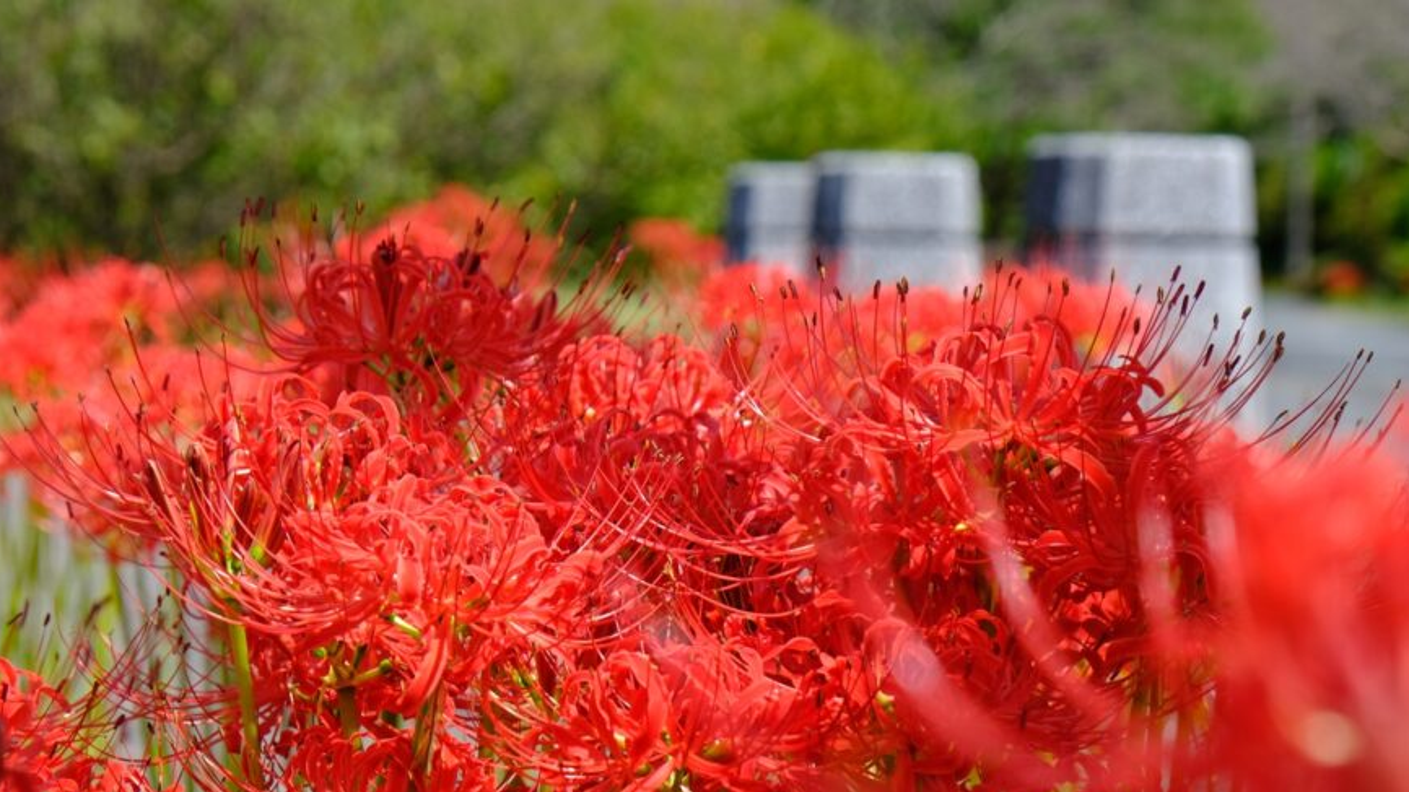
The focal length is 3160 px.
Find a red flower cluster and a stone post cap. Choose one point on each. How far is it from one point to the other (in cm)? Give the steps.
Red flower cluster: pixel (663, 605), depth ≈ 149.5 cm
Stone post cap: pixel (1141, 186), depth ≈ 393.7 cm
Gap in the image plane ≈ 83.9 cm
Depth gap = 393.7 − 149.5 = 244.2 cm
Total distance = √(gap in the image plane² + depth gap²) = √(83.9² + 244.2²) = 258.2 cm
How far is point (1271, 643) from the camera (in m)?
1.04
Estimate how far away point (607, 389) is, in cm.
162.0
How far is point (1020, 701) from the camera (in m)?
1.41
